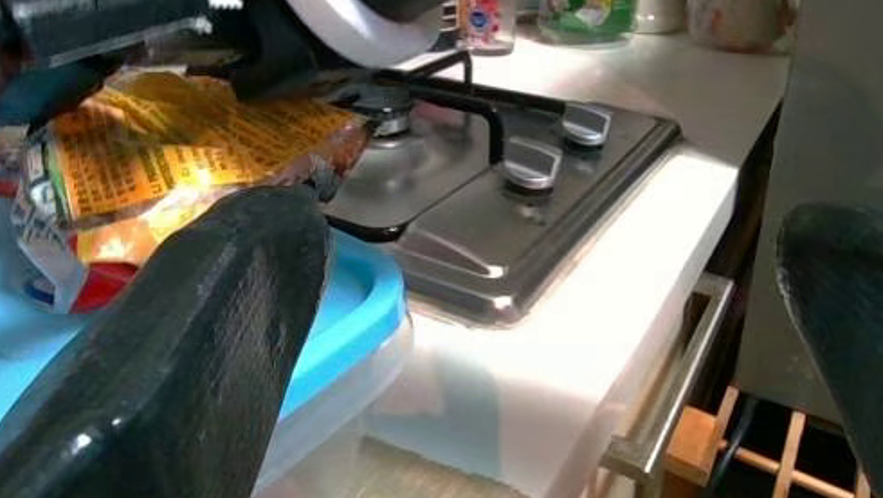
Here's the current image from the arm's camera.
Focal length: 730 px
Measured along its longest side, the yellow label at [159, 132] is about 7.0 centimeters.
The distance between the lens and the yellow label at [159, 132] is 18.8 centimeters.
